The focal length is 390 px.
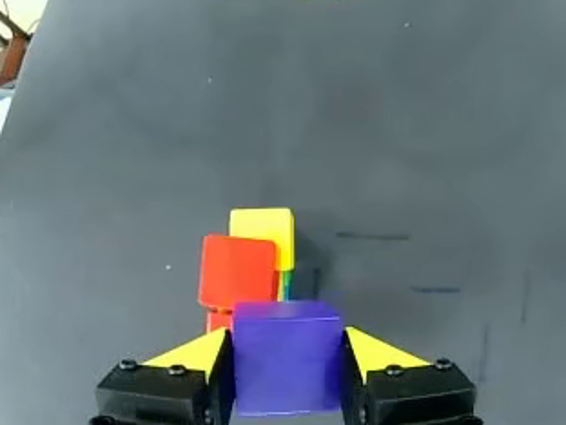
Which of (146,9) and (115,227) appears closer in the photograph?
(115,227)

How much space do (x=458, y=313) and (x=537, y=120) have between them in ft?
0.563

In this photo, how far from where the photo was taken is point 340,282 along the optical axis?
0.264 m

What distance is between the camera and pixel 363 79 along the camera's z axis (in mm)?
282

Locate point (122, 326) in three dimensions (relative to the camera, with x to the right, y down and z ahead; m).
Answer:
(-0.127, 0.091, 0.277)

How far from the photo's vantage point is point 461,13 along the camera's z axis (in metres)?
0.280

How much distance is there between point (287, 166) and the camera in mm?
279

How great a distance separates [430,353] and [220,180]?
0.200 metres

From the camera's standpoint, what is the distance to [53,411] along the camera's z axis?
274 millimetres

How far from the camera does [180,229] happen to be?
0.924ft

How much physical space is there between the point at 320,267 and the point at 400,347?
0.082 meters

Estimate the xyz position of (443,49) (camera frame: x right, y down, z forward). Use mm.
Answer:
(132, -134, 278)

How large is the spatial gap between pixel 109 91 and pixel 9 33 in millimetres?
1546

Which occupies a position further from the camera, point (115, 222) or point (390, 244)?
point (115, 222)

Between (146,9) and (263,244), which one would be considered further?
(146,9)

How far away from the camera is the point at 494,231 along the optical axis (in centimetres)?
25.5

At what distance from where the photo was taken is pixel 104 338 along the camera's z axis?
277 millimetres

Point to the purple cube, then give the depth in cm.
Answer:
[285,356], 9.4 cm
